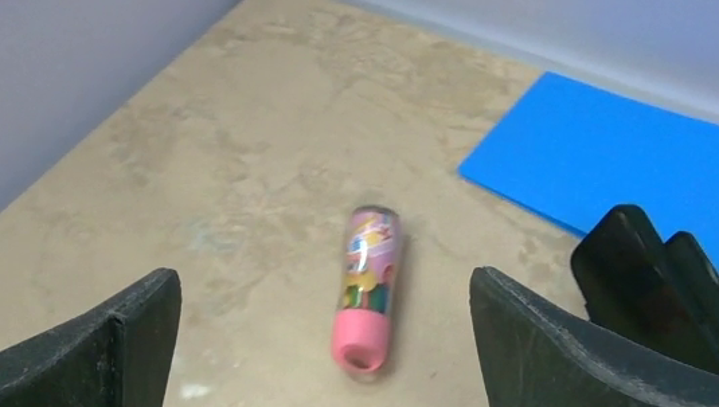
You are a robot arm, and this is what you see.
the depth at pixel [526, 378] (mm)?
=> About 109 mm
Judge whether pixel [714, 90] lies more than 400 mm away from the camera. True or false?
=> True
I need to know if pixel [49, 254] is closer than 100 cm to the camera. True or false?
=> True
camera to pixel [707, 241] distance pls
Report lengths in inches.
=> About 18.0 in
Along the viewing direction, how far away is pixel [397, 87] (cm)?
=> About 62.5 cm
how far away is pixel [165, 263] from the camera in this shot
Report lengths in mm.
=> About 534 mm
